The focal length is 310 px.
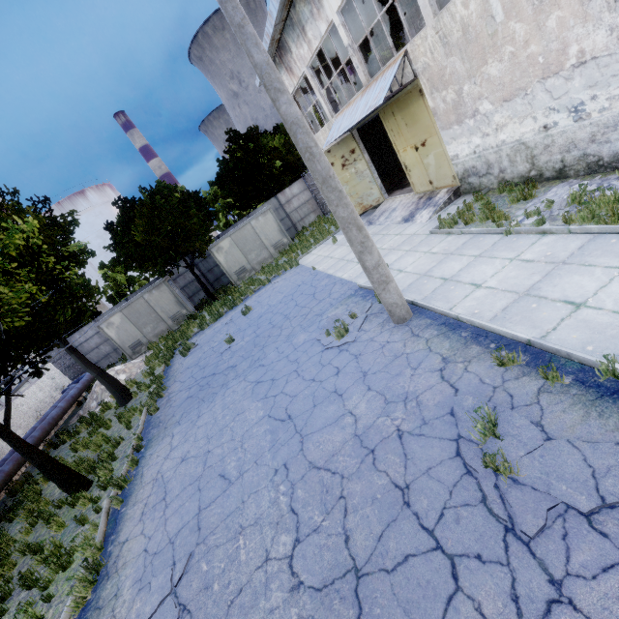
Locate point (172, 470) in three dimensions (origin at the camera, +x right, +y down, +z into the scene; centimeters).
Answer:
(-335, 394, 757)

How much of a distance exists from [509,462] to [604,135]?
27.5ft

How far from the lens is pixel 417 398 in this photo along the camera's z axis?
5188 mm

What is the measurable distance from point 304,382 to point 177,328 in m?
17.7

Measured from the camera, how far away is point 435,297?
24.1 ft

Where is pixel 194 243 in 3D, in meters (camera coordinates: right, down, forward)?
(-7.68, -4.44, 20.73)

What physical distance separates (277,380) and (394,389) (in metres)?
3.62

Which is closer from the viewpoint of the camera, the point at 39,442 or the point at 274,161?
the point at 39,442

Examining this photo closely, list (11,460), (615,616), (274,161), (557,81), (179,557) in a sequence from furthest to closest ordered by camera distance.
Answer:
(274,161) > (11,460) > (557,81) > (179,557) > (615,616)

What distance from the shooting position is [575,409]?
12.2ft

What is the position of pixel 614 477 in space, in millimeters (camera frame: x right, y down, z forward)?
(2939, 1616, 2980)

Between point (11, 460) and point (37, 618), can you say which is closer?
point (37, 618)

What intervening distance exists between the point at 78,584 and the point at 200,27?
10142 cm

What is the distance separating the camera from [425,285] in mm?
8055

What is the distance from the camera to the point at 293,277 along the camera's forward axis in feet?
53.4

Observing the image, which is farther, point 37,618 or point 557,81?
point 557,81

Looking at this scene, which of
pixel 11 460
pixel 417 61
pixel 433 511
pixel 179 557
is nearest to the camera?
pixel 433 511

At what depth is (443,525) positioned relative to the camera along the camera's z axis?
351 cm

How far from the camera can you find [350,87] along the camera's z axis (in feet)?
69.6

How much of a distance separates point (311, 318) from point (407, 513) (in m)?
7.05

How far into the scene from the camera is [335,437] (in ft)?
18.1

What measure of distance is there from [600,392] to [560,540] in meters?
1.84

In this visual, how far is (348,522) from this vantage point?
4133mm
